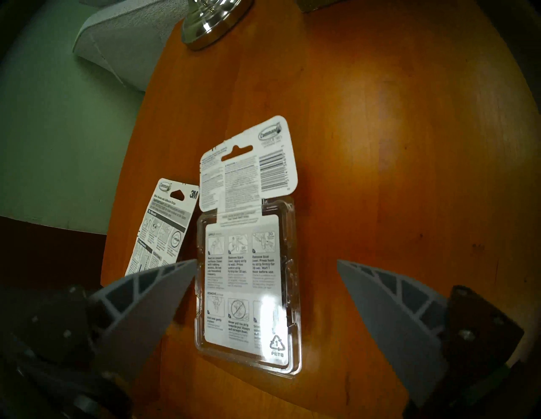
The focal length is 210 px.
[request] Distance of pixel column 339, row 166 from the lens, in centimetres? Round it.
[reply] About 15 cm.
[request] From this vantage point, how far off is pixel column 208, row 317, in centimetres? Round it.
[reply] Somewhere near 15 cm.
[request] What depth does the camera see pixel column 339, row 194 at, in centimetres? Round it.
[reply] Looks like 15 cm.
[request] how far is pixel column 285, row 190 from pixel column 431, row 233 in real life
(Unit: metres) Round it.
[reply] About 0.10 m, straight-line.
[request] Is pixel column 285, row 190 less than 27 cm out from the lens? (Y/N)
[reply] Y.
